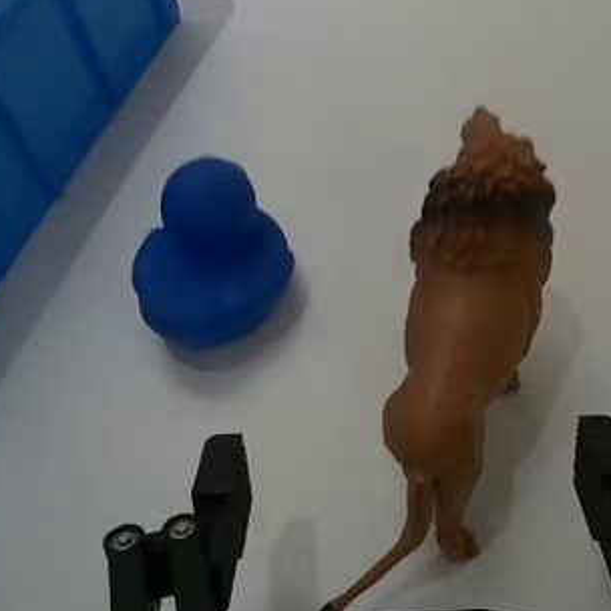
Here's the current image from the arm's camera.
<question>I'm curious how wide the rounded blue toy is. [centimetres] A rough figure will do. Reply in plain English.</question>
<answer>Probably around 4 centimeters.</answer>
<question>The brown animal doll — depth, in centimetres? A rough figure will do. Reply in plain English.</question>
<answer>The depth is 18 centimeters.</answer>
